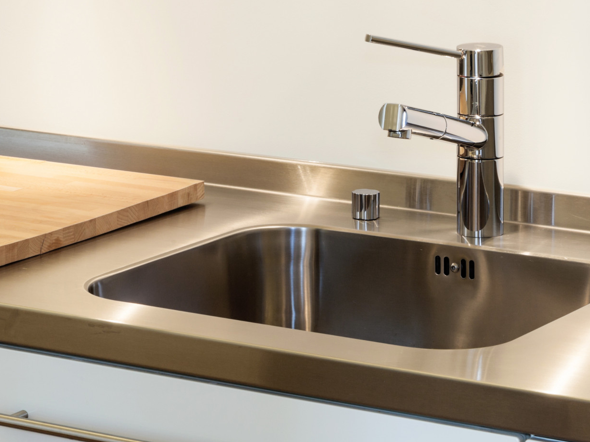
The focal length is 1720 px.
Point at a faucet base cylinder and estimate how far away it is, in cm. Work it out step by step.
Position in the image: (480, 197)
Edge pixels: (479, 160), (481, 237)
Span in the image = √((481 - 479)² + (237 - 160)²) = 77 px
Physical span ≈ 8.0 cm
Distance = focal length × physical span / span in the image = 1720 × 8.0 / 77 = 178.7 cm
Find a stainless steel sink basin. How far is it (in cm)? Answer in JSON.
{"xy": [367, 285], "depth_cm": 181.4}
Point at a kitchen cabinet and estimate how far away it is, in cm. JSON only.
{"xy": [209, 433], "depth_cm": 147.9}
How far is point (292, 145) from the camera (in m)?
1.957
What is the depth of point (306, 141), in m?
1.948
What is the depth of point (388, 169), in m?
1.904
